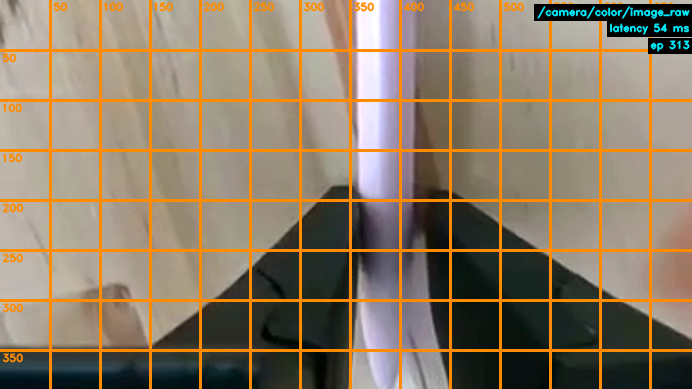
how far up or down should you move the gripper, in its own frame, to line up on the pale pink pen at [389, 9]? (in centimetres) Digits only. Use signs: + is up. 3.6
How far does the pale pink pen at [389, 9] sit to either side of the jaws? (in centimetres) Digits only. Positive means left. 0.3
